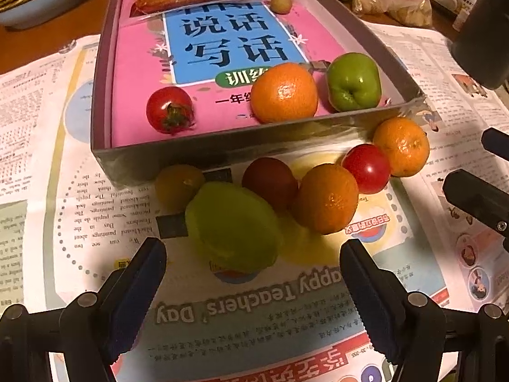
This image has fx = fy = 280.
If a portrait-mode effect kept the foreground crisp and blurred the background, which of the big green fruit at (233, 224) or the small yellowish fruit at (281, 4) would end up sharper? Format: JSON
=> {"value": "the big green fruit"}
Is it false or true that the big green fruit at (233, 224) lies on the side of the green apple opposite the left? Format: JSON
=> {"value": "false"}
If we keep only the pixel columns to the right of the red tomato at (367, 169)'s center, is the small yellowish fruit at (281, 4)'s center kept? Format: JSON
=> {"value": "no"}
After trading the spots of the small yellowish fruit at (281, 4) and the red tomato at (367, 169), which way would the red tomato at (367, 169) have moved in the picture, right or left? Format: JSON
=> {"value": "left"}
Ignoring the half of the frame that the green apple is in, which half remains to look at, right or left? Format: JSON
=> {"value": "left"}
